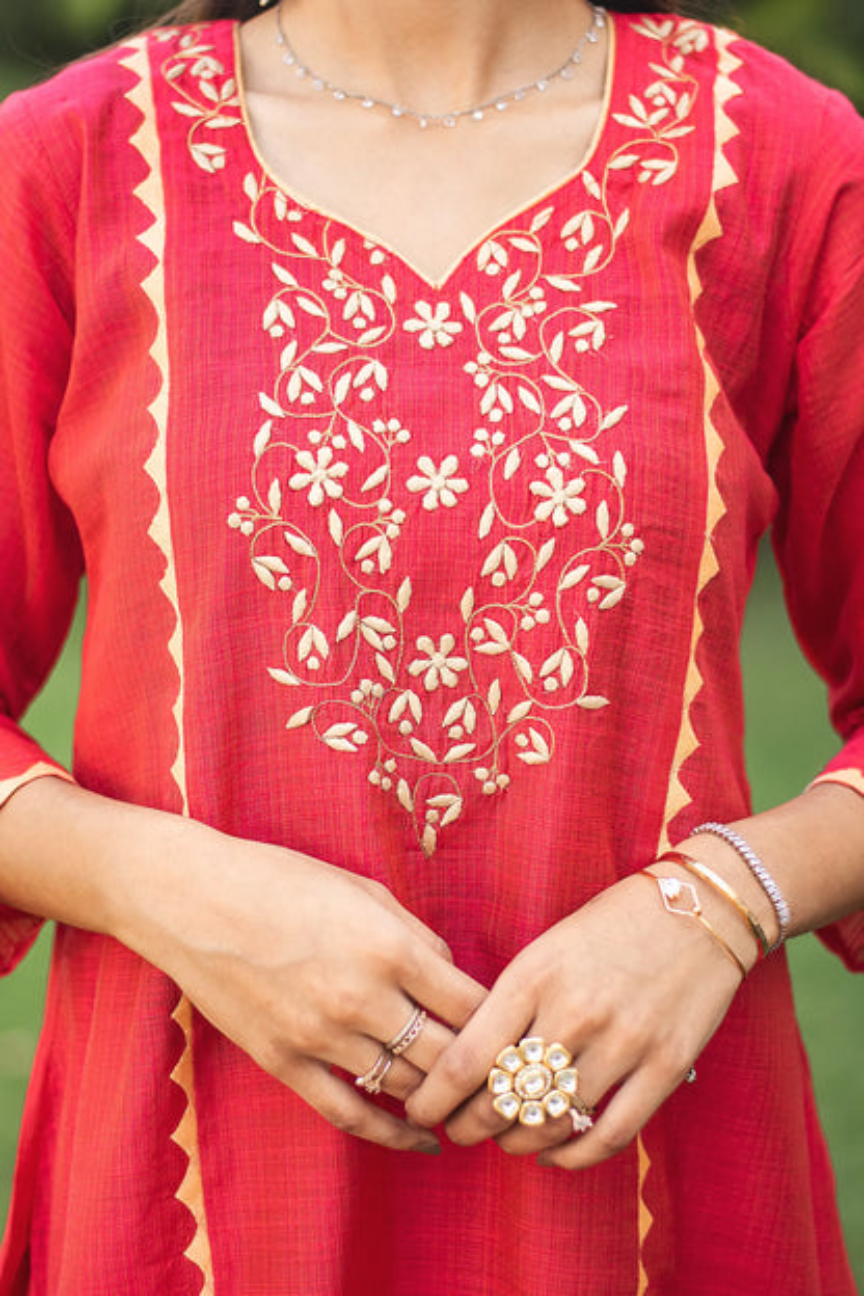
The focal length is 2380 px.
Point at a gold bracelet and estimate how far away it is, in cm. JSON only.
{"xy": [721, 892], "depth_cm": 99.7}
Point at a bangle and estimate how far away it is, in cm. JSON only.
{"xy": [757, 873], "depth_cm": 101.1}
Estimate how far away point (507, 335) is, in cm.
102.8
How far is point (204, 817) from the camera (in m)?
1.010
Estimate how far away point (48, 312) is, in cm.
103.8
